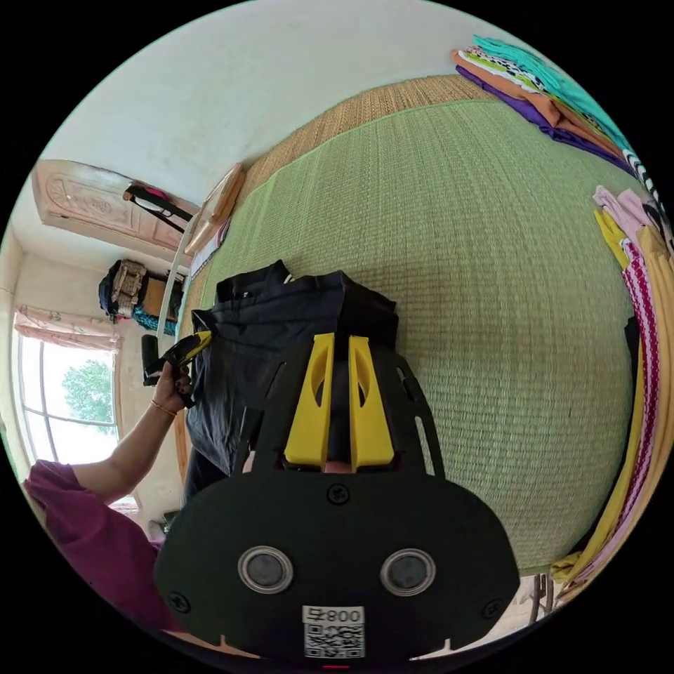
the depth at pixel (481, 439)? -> 126 millimetres
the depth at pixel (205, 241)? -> 606 millimetres
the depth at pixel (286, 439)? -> 63 millimetres
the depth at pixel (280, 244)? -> 327 millimetres
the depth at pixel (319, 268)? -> 260 millimetres
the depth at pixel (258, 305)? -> 296 millimetres
